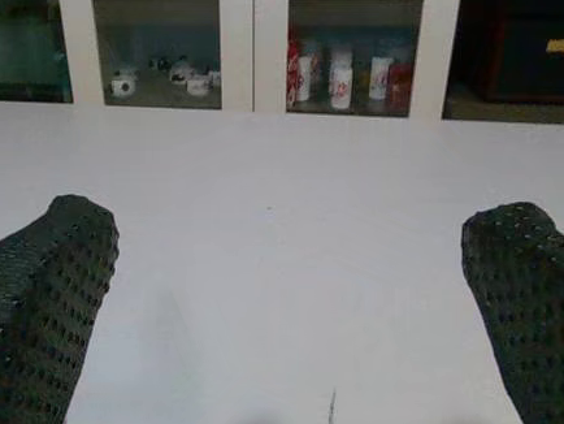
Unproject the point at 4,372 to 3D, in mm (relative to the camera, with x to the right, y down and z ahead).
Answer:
(-33, 19, 61)

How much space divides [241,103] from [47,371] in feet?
2.985

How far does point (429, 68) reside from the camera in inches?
35.83

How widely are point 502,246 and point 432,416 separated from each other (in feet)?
0.453

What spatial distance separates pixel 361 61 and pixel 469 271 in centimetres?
92.0

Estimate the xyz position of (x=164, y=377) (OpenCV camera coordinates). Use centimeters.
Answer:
(-5.0, 6.9, 22.1)

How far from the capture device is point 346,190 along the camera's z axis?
39.5 centimetres

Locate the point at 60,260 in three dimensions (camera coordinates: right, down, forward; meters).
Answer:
(-0.033, 0.007, 0.076)

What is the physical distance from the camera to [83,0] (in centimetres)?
88.0

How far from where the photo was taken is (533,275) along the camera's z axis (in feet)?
0.272

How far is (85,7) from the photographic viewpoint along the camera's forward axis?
0.886m

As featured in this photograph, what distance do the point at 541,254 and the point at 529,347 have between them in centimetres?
1.5

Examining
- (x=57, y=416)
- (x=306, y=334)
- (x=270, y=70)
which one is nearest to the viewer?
(x=57, y=416)

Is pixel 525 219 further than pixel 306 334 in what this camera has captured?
No

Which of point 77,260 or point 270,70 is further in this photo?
point 270,70

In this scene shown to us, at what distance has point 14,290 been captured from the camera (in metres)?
0.066

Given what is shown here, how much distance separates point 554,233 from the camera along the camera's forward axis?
85mm

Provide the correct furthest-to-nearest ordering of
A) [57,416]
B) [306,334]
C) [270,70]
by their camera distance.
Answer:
[270,70] → [306,334] → [57,416]

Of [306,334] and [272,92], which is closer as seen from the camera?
[306,334]

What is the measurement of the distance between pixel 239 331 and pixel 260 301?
25mm

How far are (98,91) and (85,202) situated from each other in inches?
36.93

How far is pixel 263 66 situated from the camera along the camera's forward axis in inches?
36.37

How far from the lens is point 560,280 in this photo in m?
0.077
